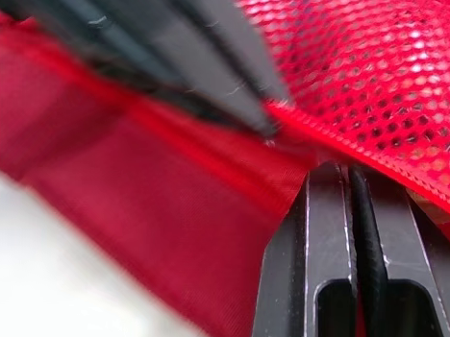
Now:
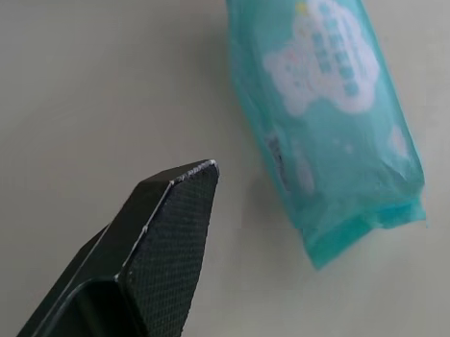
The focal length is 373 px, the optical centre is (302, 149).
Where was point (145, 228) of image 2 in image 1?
on the gripper
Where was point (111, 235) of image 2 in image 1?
on the gripper
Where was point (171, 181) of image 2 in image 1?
on the gripper
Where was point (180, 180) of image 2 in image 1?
on the gripper
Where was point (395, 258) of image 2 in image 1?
out of view
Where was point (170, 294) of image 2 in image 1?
on the gripper
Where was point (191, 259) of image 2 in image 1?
on the gripper
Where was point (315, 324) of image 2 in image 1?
out of view
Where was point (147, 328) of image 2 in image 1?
on the gripper
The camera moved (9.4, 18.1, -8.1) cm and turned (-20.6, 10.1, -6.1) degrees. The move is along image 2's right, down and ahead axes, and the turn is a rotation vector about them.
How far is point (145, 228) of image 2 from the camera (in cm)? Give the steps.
Same point in image 1: it moves with the camera, so can't triangulate
Estimated depth ≈ 6.3 cm
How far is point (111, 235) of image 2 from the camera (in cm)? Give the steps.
Same point in image 1: it moves with the camera, so can't triangulate
Estimated depth ≈ 6.3 cm
